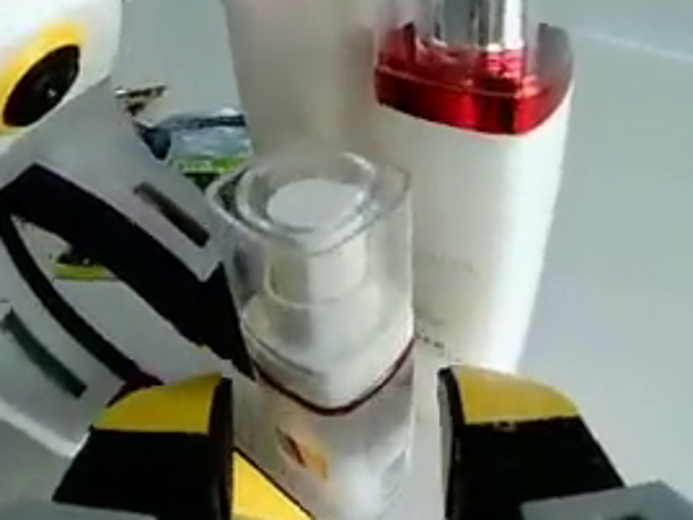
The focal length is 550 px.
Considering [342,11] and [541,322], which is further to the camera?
[541,322]

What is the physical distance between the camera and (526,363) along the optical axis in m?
0.194

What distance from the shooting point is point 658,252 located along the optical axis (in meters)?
0.223

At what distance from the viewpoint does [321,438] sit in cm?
11.2

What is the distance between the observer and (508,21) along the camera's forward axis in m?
0.089

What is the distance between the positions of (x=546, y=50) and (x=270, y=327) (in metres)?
0.073

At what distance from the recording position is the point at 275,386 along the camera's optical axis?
0.344 ft

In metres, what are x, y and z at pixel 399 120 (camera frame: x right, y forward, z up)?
(0.011, 0.106, 0.028)

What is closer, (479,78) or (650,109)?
(479,78)

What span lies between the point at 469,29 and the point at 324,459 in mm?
96

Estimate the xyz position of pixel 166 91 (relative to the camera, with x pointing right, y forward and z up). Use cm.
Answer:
(-13.8, 38.3, 12.4)

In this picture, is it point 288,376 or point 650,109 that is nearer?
point 288,376

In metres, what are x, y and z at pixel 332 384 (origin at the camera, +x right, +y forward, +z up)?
(-0.003, 0.098, -0.023)

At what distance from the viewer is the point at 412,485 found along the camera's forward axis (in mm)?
164

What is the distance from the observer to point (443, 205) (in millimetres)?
111

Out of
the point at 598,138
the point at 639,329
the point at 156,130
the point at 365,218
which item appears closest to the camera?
the point at 365,218

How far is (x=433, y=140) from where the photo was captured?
103 millimetres

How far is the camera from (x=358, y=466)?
12.2 cm

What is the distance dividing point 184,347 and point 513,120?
163 millimetres

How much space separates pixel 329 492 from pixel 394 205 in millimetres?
88

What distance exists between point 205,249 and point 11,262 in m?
0.057

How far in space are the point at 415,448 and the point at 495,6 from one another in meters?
0.138

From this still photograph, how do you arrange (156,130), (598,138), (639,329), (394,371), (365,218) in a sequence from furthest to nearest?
(156,130), (598,138), (639,329), (394,371), (365,218)
